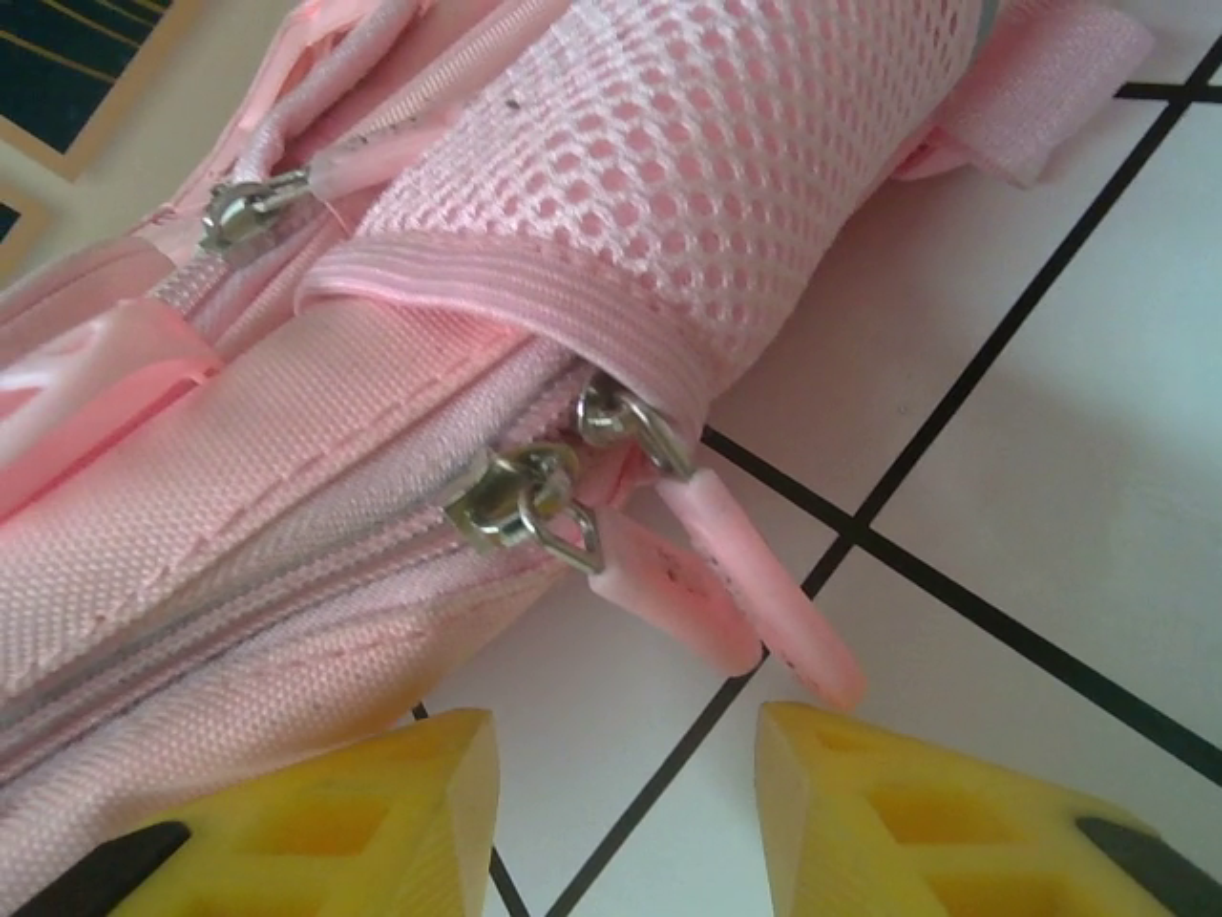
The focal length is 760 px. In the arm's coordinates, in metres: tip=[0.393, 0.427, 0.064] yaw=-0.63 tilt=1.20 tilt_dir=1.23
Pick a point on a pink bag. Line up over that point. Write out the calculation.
Pink bag: at (312, 440)
Spot straight below the gripper: (801, 814)
Offset right in the image ≈ -0.019 m
Offset up in the image ≈ 0.032 m
Image right, in the arm's axes = (cos(yaw), sin(yaw)) = (cos(-0.63), sin(-0.63)) = (0.808, -0.589)
Image up, in the arm's axes = (-sin(yaw), cos(yaw)) = (0.589, 0.808)
Move = offset right × image right + offset up × image up = -0.019 × (0.808, -0.589) + 0.032 × (0.589, 0.808) = (0.003, 0.037) m
Target = tip + move = (0.393, 0.427) + (0.003, 0.037) = (0.396, 0.464) m
Distance to move = √(0.003² + 0.037²) = 0.037 m
Lined up already (within 0.02 m)? 0.037 ≥ 0.02, so no
